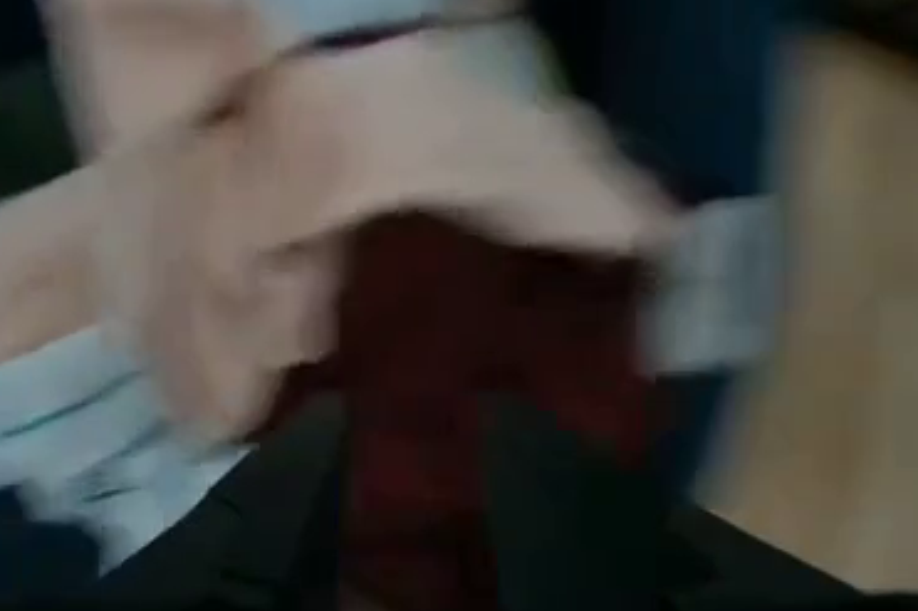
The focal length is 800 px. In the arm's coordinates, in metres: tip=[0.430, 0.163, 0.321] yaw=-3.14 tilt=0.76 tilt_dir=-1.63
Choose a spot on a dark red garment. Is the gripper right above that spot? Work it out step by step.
Dark red garment: pixel (478, 317)
Going straight down, the gripper lands at: (369, 513)
Offset right in the picture: about 0.027 m
Offset up in the picture: about 0.047 m
Picture right, in the arm's axes = (cos(yaw), sin(yaw)) = (cos(-3.14), sin(-3.14)) = (-1.000, -0.002)
Picture up, in the arm's axes = (-sin(yaw), cos(yaw)) = (0.002, -1.000)
Move = offset right * picture right + offset up * picture up = 0.027 * (-1.000, -0.002) + 0.047 * (0.002, -1.000) = (-0.027, -0.047) m
Target = tip + move = (0.430, 0.163) + (-0.027, -0.047) = (0.403, 0.116) m
Length of the move = sqrt((-0.027)^2 + (-0.047)^2) = 0.054 m
Lined up (within 0.02 m)? 0.054 >= 0.02, so no
